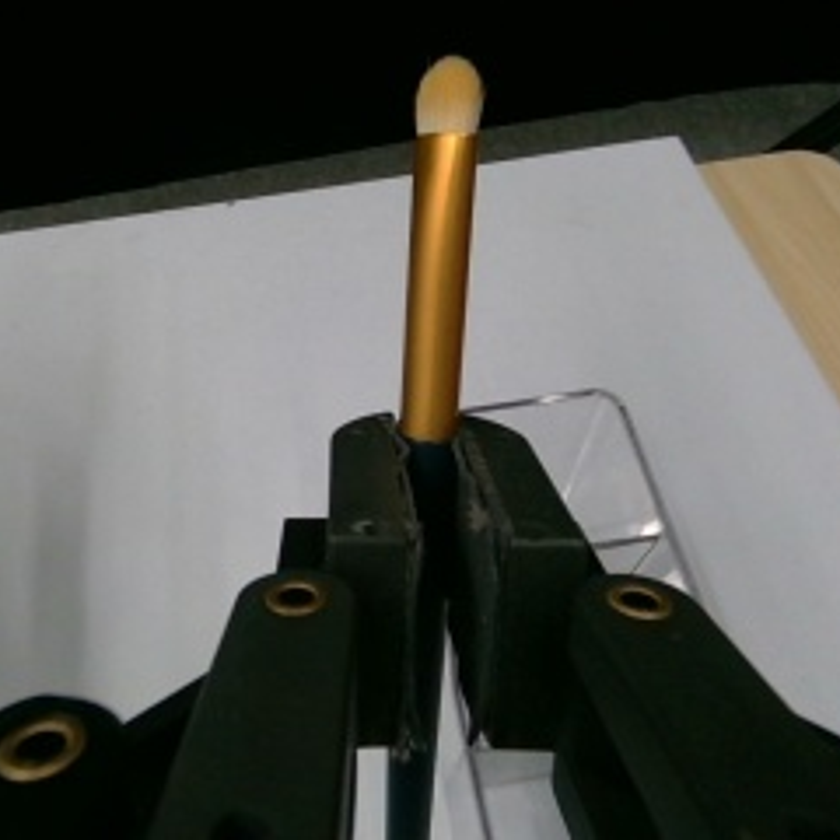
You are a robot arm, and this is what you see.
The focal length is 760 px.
Guess how far the slim gold-ferruled makeup brush at pixel column 453, row 96 is from the lens.
Close to 84 mm.
